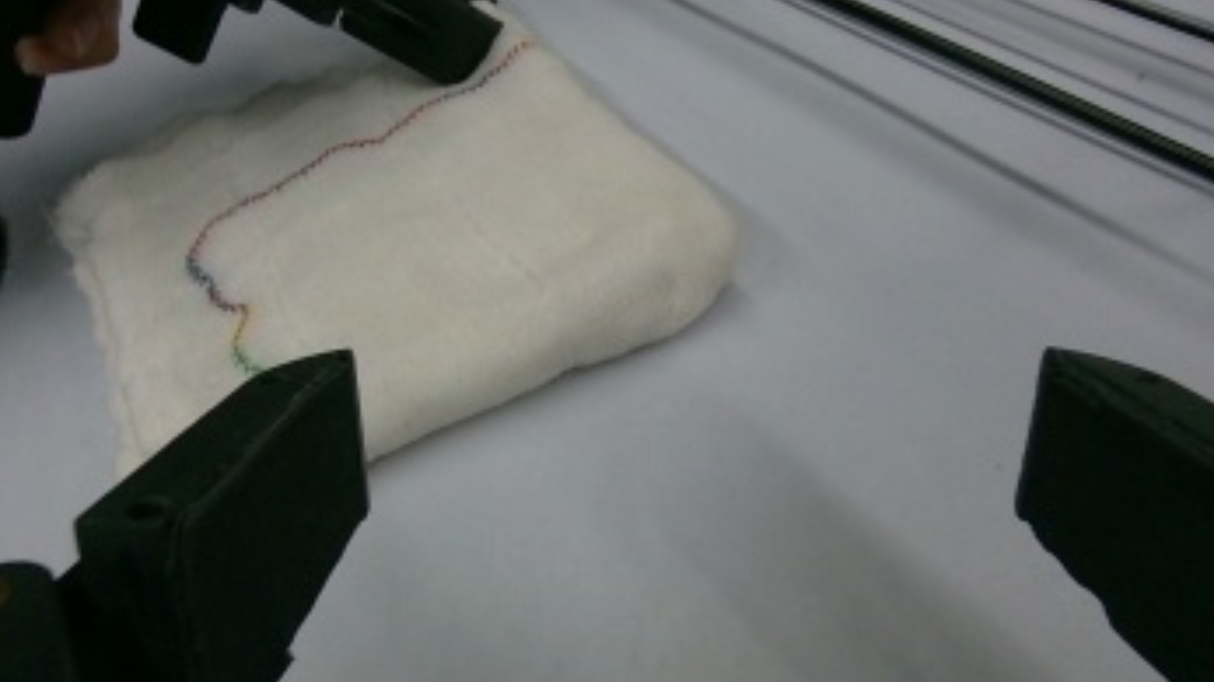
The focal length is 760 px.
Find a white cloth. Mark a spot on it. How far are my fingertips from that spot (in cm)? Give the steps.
Where the fingertips would meet: pixel (681, 376), depth ≈ 11.2 cm
White cloth: pixel (456, 232), depth ≈ 18.3 cm
Forward = object depth − fingertip depth = 18.3 − 11.2 = 7.1 cm
Right of the fingertips ≈ -4.8 cm
Down from the fingertips ≈ -3.0 cm
Straight-line distance = √(forward² + right² + down²) = √(7.1² + (-4.8)² + (-3.0)²) = 9.1 cm
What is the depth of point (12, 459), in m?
0.190
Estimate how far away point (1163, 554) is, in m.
0.073
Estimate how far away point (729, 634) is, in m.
0.138
